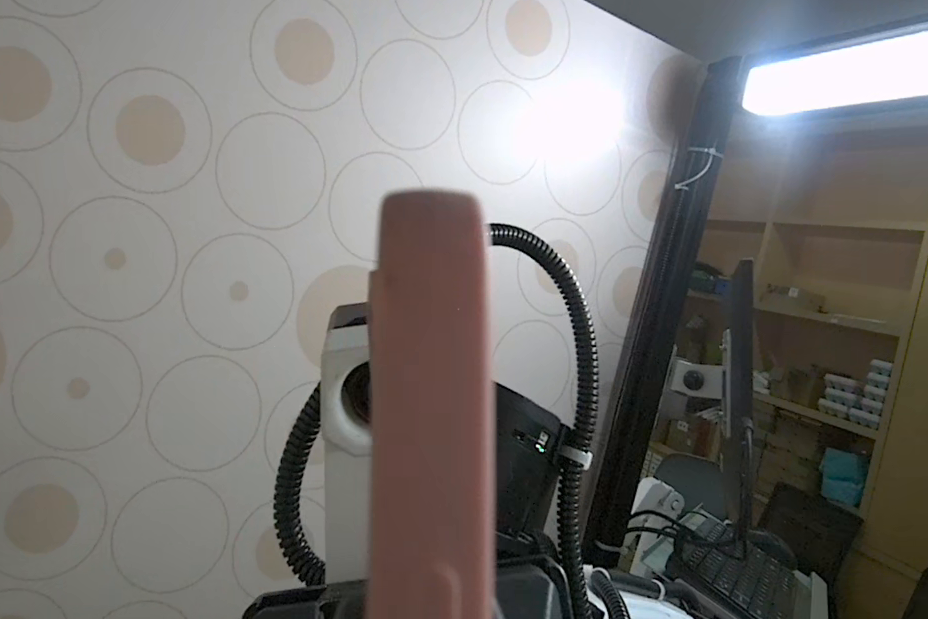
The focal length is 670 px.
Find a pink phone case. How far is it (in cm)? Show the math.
Location: (429, 580)
Edges: (370, 517), (493, 519)
Size in pixels = √((493 − 370)² + (519 − 517)²) = 123 px
True size ≈ 1.2 cm
Distance from the camera = focal length × true size ÷ size in pixels = 670 × 1.2 ÷ 123 = 6.5 cm
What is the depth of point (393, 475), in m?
0.066
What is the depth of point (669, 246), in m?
0.797
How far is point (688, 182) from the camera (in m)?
0.792
